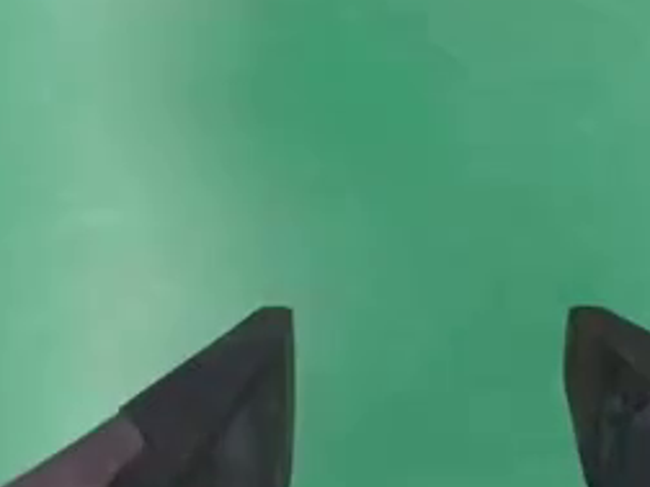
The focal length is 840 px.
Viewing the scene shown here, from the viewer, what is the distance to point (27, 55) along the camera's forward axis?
0.257 meters

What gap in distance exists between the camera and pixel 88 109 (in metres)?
0.254

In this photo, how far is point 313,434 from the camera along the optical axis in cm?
23.8

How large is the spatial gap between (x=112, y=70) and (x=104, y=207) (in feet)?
0.141

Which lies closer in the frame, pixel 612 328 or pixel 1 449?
pixel 612 328

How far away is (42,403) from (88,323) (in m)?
0.025

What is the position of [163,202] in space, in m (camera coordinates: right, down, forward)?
(-0.048, -0.012, 0.249)

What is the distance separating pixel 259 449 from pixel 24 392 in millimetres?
174

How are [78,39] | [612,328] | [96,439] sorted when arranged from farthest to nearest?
[78,39] → [612,328] → [96,439]

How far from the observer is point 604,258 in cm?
24.8

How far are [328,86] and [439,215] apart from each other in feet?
0.172

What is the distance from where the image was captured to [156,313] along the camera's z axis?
0.243 meters

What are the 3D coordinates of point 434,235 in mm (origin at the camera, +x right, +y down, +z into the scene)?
(33, -2, 249)

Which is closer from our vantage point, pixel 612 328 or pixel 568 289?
pixel 612 328

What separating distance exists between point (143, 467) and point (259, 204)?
0.610ft

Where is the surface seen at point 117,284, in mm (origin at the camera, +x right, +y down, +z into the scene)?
(-60, 12, 245)

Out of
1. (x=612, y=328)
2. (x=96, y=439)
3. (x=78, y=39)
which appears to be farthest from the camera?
(x=78, y=39)

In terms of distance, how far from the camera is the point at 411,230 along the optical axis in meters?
0.249

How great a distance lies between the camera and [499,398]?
24.0 cm

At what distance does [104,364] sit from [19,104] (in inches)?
3.29

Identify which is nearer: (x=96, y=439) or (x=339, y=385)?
(x=96, y=439)

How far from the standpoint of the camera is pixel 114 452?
6.9cm

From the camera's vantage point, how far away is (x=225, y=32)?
25.9cm
